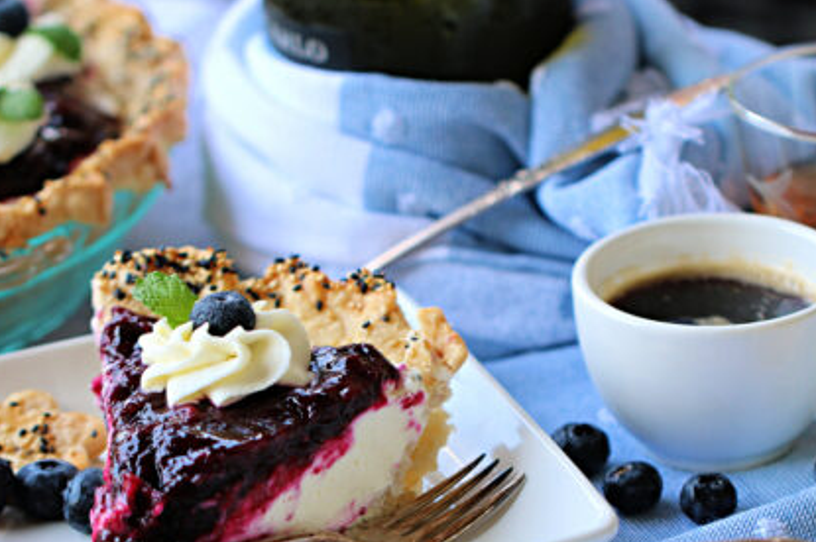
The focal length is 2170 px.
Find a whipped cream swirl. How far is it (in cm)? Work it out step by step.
Pixel: (225, 358)
Edge pixels: (142, 374), (309, 348)
Size in the image = sqrt((309 - 142)^2 + (374 - 348)^2) = 169 px
Actual size: about 4.2 cm
Distance from the camera = focal length * actual size / size in the image = 2170 * 4.2 / 169 = 53.9 cm
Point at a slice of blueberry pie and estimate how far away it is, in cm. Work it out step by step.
Pixel: (254, 409)
Edge pixels: (97, 495), (443, 315)
Size in the image = sqrt((443 - 97)^2 + (495 - 315)^2) = 390 px
Actual size: about 9.7 cm
Distance from the camera = focal length * actual size / size in the image = 2170 * 9.7 / 390 = 54.0 cm
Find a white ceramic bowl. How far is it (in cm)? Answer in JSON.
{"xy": [714, 362], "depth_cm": 56.3}
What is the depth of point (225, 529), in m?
0.520
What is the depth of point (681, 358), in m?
0.564
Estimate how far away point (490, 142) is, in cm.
70.7
